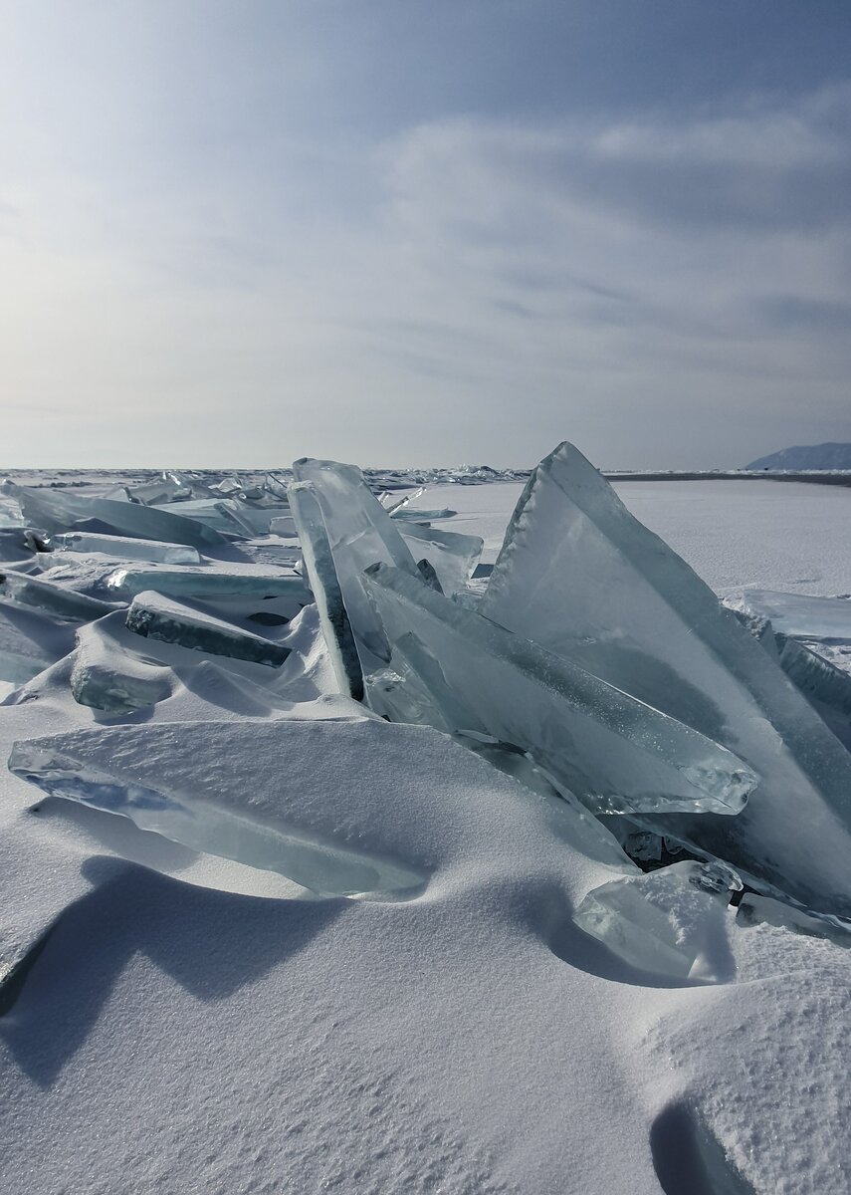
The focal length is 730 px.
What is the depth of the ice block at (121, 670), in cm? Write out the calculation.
Endpoints: (121, 611), (121, 715)
True size: about 18.3 cm
Size in pixels = 715 - 611 = 104 px
Distance from the camera = focal length * true size / size in pixels = 730 * 18.3 / 104 = 128.5 cm
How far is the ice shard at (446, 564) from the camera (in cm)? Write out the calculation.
Endpoints: (404, 541), (483, 541)
True size: about 24.4 cm
Size in pixels = 483 - 404 = 79 px
Distance from the camera = focal length * true size / size in pixels = 730 * 24.4 / 79 = 225.5 cm
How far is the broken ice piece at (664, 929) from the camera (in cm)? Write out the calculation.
Endpoints: (573, 919), (729, 919)
True size: about 14.3 cm
Size in pixels = 729 - 573 = 156 px
Distance from the camera = focal length * true size / size in pixels = 730 * 14.3 / 156 = 66.9 cm
